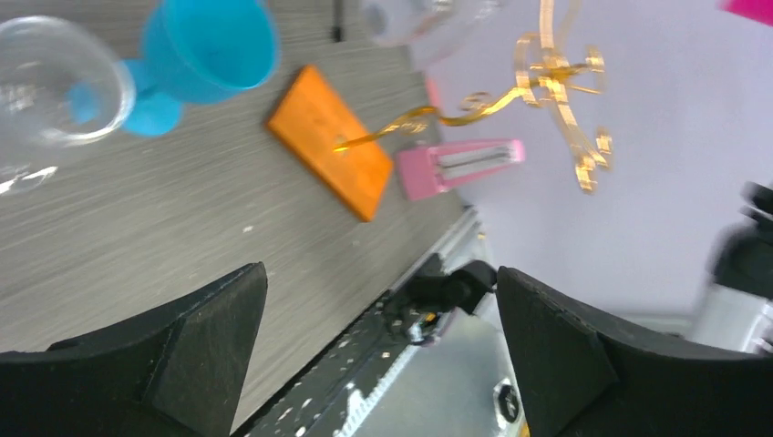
Q1. Would a gripper nudging the blue cup straight to the image's vertical midline push it right or left?
A) left
B) right
A1. B

Q2. Which border of the image, right or left, is nearer to the blue cup?
A) right
B) left
A2. B

